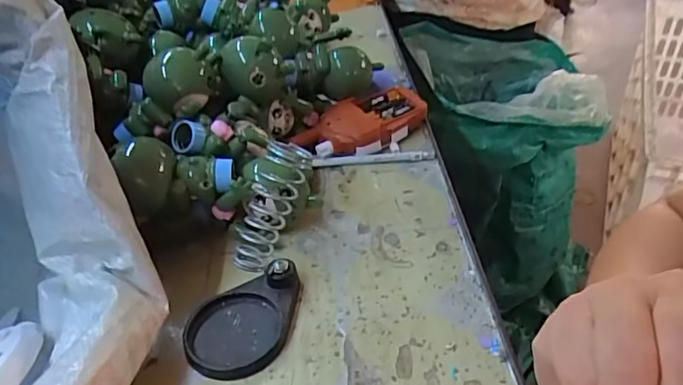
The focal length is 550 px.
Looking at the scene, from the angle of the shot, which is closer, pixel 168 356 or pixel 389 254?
pixel 168 356

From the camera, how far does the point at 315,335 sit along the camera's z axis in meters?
0.37

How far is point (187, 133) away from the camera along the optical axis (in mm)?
433

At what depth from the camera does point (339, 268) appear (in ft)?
1.36

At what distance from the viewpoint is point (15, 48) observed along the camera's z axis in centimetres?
33.5

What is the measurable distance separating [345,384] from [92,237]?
0.18 metres

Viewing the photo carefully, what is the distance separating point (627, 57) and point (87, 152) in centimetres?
229.2

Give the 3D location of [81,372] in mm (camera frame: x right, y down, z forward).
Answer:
(-134, 93, 286)

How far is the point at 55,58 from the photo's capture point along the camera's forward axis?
1.076 feet

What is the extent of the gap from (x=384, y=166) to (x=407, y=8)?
66.2 cm

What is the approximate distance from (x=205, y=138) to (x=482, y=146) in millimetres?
469

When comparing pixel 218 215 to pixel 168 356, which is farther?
pixel 218 215

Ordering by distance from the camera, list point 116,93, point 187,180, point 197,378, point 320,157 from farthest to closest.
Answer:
1. point 320,157
2. point 116,93
3. point 187,180
4. point 197,378

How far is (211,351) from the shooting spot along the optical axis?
1.174 feet

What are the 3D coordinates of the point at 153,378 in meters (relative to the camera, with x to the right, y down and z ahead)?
(-0.120, 0.119, 0.353)

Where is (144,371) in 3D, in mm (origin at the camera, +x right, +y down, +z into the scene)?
(-126, 115, 356)

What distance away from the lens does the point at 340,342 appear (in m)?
0.36

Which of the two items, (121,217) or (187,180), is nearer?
(121,217)

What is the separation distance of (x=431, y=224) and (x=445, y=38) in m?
0.65

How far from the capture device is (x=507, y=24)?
1.07 m

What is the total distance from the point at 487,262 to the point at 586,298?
797 millimetres

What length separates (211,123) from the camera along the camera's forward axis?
1.468 ft

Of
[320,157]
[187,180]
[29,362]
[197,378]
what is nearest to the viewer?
[29,362]
